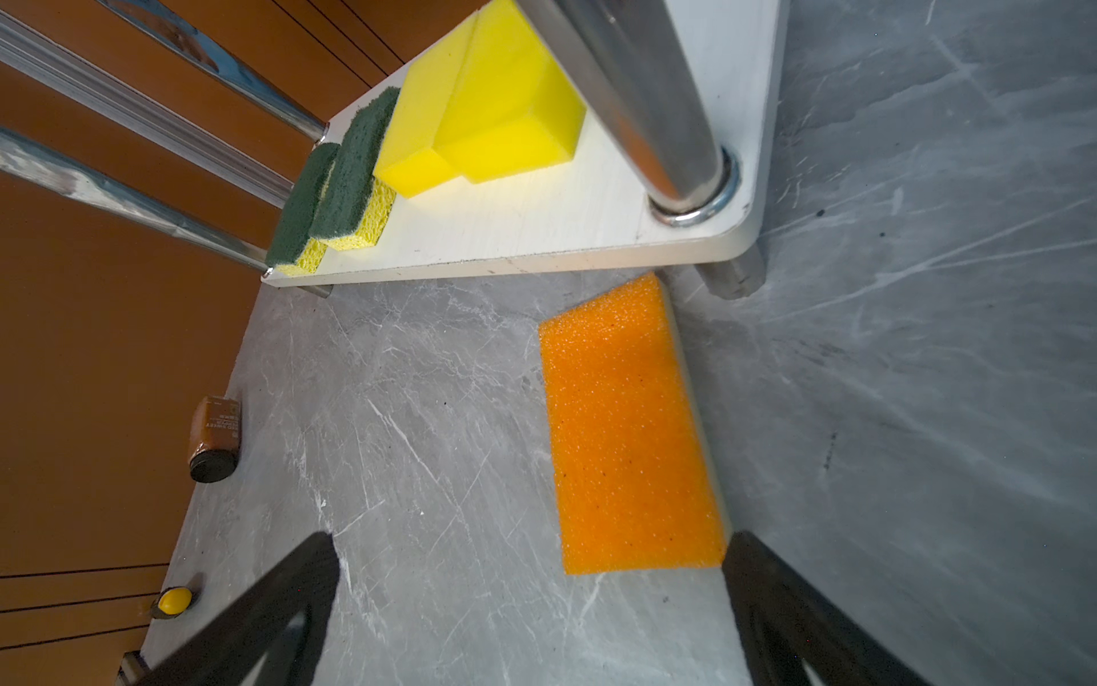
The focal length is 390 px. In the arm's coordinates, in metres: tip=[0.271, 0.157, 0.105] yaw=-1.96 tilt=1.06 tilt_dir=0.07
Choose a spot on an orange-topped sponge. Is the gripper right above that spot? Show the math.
Orange-topped sponge: pixel (641, 508)
Where the gripper would land: (651, 540)
Error right in the image ≈ -0.002 m
Error up in the image ≈ 0.010 m
Image right, in the arm's axes = (cos(yaw), sin(yaw)) = (cos(-1.96), sin(-1.96)) = (-0.379, -0.925)
Image up, in the arm's axes = (-sin(yaw), cos(yaw)) = (0.925, -0.379)
Move = error right × image right + error up × image up = -0.002 × (-0.379, -0.925) + 0.010 × (0.925, -0.379) = (0.010, -0.002) m
Target = tip + move = (0.271, 0.157) + (0.010, -0.002) = (0.281, 0.155) m
Distance to move = √(0.010² + (-0.002)²) = 0.010 m
Lined up (within 0.02 m)? 0.010 < 0.02, so yes
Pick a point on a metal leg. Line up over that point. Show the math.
Metal leg: pixel (733, 279)
Where the gripper would land: (651, 540)
Error right in the image ≈ 0.048 m
Error up in the image ≈ 0.092 m
Image right, in the arm's axes = (cos(yaw), sin(yaw)) = (cos(-1.96), sin(-1.96)) = (-0.379, -0.925)
Image up, in the arm's axes = (-sin(yaw), cos(yaw)) = (0.925, -0.379)
Move = error right × image right + error up × image up = 0.048 × (-0.379, -0.925) + 0.092 × (0.925, -0.379) = (0.067, -0.079) m
Target = tip + move = (0.271, 0.157) + (0.067, -0.079) = (0.338, 0.078) m
Distance to move = √(0.067² + (-0.079)²) = 0.104 m
Lined up before the move (within 0.02 m)? 0.104 ≥ 0.02, so no
